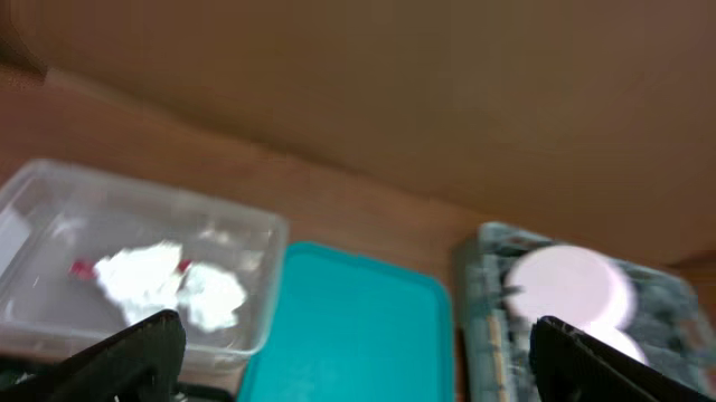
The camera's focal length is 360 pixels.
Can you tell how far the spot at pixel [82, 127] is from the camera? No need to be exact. 59 cm
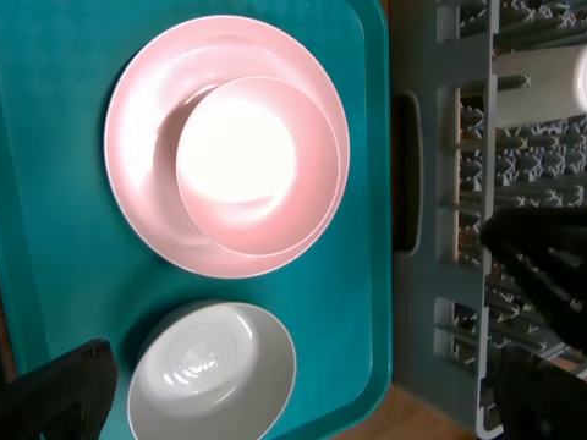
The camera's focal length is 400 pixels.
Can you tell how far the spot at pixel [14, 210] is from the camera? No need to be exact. 24 cm
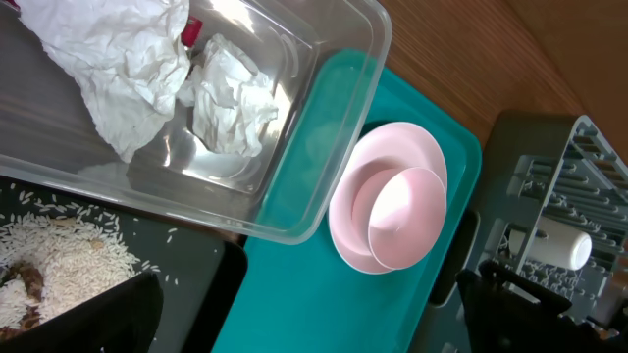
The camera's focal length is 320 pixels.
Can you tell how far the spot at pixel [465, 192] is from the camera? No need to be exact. 47 cm
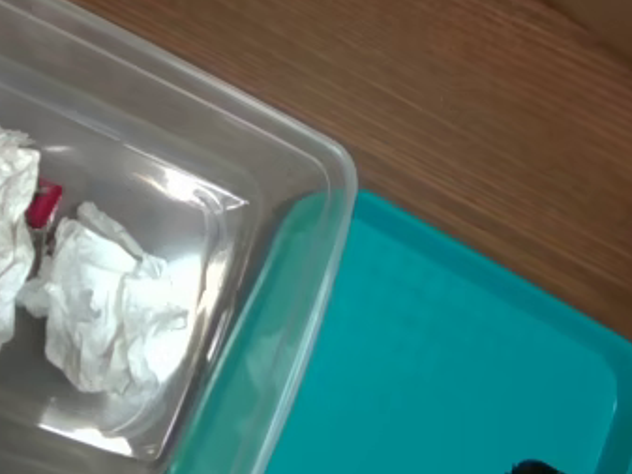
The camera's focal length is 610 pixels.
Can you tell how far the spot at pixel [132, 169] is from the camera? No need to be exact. 33 cm
